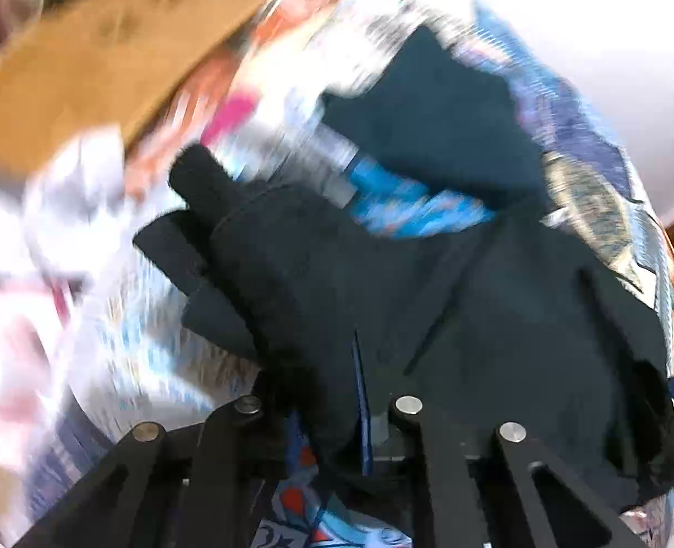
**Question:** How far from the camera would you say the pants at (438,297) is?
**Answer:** Approximately 7.6 in.

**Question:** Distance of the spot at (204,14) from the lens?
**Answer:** I'd say 14.3 in.

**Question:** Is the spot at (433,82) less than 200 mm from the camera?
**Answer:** nope

